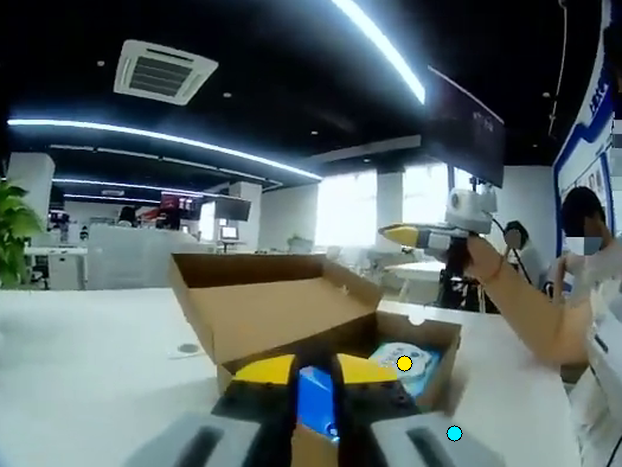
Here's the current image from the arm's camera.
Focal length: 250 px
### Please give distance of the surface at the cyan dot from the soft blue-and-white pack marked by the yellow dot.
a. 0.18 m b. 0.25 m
b. 0.25 m

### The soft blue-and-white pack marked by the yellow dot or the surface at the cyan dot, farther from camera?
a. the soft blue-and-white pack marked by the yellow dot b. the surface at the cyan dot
a. the soft blue-and-white pack marked by the yellow dot

